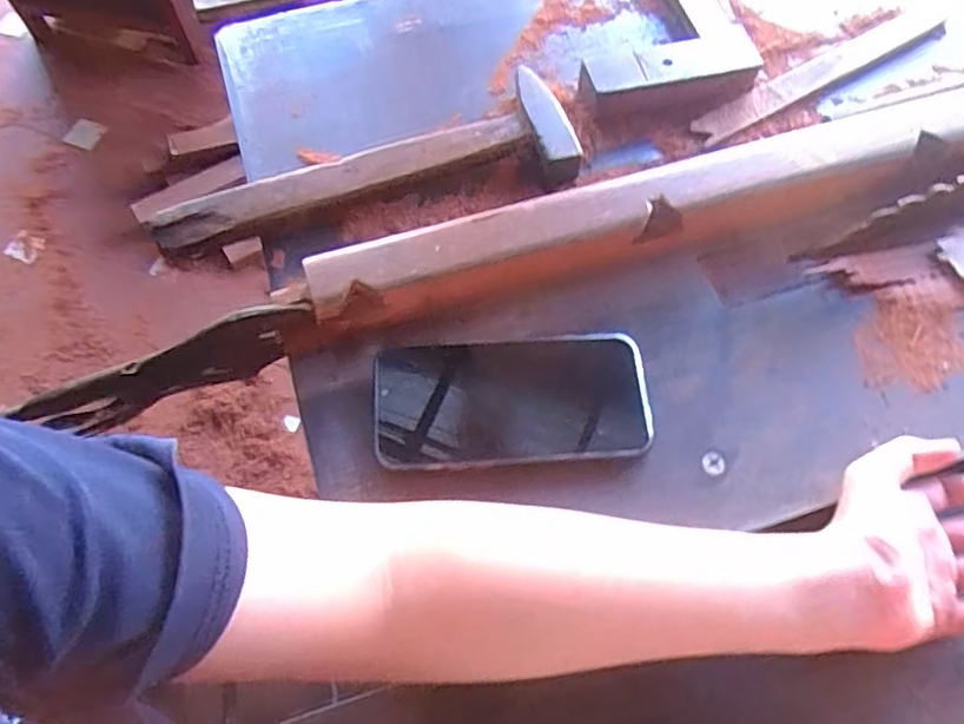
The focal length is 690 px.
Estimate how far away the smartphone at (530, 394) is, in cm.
40.8
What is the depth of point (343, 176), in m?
0.459
